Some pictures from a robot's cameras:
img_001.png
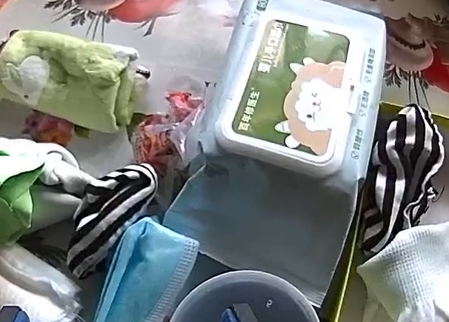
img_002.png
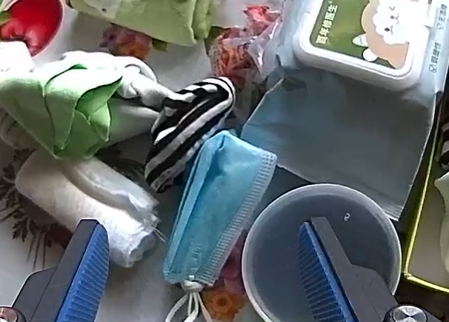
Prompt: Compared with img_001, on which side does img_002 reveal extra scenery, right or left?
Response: Left

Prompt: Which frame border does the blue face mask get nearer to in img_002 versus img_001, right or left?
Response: Right

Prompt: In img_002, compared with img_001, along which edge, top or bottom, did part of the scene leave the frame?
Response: Top

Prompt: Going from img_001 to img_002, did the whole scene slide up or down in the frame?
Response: Up

